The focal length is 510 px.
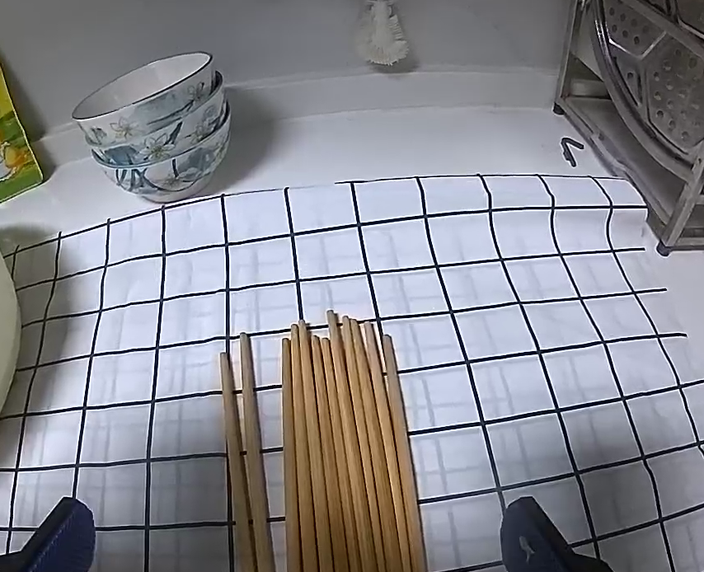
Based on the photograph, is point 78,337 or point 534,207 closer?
point 78,337

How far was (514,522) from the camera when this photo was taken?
0.10 meters

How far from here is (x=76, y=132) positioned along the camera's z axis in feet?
1.46

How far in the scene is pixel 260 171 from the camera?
42.5 cm

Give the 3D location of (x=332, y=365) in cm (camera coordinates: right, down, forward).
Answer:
(-1.1, 4.6, 29.1)

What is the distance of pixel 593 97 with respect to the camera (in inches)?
18.90

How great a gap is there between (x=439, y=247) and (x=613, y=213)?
5.44 inches

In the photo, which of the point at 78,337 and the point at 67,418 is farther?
the point at 78,337

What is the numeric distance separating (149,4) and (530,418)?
0.44m

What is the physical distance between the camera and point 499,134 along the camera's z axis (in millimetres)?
459

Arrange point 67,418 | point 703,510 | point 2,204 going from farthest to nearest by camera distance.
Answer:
point 2,204 → point 67,418 → point 703,510

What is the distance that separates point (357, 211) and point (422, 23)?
0.22 meters

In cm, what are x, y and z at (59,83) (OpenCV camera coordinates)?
(-27.4, -21.2, 40.9)

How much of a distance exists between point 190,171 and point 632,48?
0.38 meters

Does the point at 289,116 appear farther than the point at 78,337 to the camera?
Yes

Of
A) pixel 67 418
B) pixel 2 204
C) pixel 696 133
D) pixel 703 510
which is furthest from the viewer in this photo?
pixel 2 204

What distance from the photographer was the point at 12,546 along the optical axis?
0.706 ft

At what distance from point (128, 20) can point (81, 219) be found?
191 mm

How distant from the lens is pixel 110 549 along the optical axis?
21.9 centimetres

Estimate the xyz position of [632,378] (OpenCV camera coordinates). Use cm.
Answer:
(17.8, 5.0, 28.0)

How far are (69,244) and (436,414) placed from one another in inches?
11.91

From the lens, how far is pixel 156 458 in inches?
10.01

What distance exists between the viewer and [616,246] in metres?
0.35
